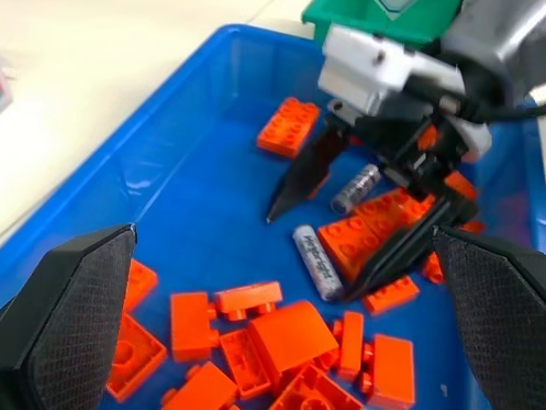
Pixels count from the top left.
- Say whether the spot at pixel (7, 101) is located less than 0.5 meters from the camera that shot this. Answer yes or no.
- Yes
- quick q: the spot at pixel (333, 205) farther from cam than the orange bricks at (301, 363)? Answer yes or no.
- Yes
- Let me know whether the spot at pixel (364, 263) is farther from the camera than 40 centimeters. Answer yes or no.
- No
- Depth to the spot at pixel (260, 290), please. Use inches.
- The spot at pixel (260, 290) sits about 8.5 inches away.
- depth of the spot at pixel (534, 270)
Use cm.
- 7.4 centimeters or so.
